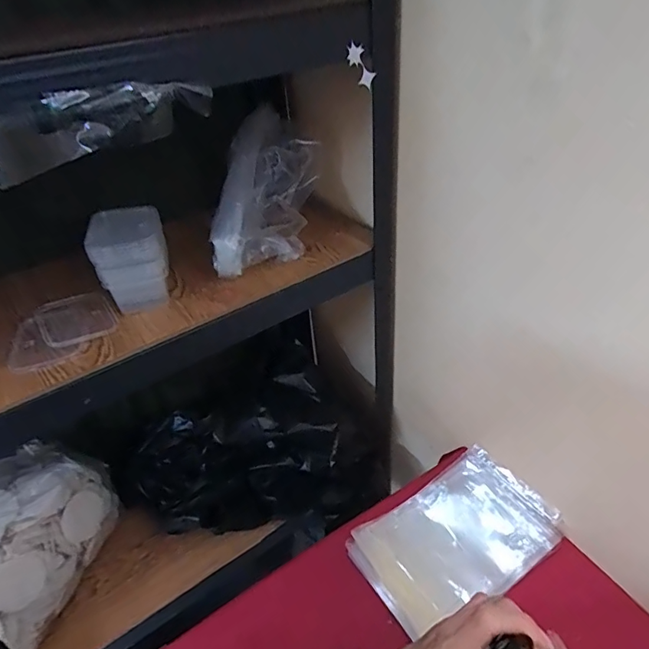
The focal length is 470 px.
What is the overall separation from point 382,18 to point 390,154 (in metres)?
0.150

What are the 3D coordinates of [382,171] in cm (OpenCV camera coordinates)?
(7.5, -20.1, 61.3)

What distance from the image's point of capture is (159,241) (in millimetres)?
544

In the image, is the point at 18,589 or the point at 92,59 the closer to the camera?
the point at 92,59

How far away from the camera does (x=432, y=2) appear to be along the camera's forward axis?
0.490 metres

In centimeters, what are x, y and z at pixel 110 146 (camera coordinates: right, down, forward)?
(-19.6, -16.3, 42.7)

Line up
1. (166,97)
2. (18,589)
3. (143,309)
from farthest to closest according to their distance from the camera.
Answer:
(18,589) > (143,309) > (166,97)

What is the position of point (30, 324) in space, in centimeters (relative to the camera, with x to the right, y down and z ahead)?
(-37.2, 0.0, 59.4)

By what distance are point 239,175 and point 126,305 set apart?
0.225 m

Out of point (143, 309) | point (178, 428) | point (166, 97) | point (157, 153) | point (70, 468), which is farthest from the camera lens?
point (178, 428)

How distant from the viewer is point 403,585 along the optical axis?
594 mm

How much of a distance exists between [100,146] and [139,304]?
0.218m

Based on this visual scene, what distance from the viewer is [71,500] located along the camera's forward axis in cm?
75.9

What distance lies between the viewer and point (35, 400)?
0.490 metres

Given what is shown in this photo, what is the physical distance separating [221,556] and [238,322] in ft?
1.651

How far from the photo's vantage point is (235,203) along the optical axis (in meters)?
0.594

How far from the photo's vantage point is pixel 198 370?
89.1cm

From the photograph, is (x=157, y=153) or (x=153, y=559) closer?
(x=157, y=153)

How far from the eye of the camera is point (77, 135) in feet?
1.293

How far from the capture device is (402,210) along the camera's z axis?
2.162ft

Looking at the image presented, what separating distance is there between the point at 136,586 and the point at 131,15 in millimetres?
869

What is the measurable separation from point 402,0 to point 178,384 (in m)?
0.707
